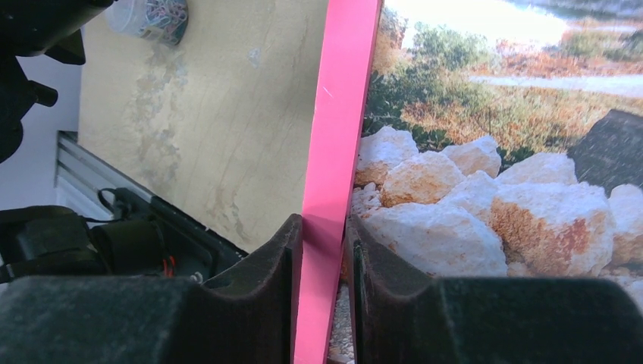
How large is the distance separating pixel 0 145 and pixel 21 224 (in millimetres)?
148

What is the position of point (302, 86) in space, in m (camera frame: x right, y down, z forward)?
(-0.021, -0.082, 0.270)

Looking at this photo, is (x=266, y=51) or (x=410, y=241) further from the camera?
(x=266, y=51)

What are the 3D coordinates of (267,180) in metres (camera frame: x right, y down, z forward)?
(-0.055, -0.007, 0.300)

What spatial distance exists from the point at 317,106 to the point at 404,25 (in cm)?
5.4

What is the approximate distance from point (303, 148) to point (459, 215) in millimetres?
158

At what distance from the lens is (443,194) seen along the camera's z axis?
14.8 cm

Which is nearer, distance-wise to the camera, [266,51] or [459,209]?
[459,209]

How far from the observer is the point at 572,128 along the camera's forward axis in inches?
5.13

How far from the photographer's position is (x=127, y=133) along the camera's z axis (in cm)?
42.1

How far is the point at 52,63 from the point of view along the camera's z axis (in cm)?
47.0

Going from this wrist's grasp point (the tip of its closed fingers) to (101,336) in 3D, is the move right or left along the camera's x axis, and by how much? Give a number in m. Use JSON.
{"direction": "left", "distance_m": 0.020}

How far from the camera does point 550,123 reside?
13.3 cm

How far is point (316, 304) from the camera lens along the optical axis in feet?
0.508

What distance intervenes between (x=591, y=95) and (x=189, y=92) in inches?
13.34

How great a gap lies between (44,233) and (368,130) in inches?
11.60

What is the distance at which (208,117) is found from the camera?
335mm

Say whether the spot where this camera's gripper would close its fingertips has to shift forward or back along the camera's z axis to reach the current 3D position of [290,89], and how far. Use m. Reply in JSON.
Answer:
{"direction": "forward", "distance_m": 0.127}

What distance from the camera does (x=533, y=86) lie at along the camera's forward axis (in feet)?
0.438

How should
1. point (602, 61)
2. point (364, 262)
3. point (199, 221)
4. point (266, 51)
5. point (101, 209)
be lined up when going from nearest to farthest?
1. point (364, 262)
2. point (602, 61)
3. point (266, 51)
4. point (199, 221)
5. point (101, 209)

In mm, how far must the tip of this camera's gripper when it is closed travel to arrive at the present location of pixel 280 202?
150

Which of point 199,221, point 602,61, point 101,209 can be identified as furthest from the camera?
point 101,209

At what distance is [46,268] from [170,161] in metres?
0.156

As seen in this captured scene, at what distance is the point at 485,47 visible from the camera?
0.138m

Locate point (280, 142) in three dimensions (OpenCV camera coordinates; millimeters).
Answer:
(-41, -39, 287)

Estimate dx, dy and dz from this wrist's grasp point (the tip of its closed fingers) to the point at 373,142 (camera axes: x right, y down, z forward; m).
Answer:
(0.023, -0.036, 0.006)

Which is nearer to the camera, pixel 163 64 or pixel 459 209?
pixel 459 209
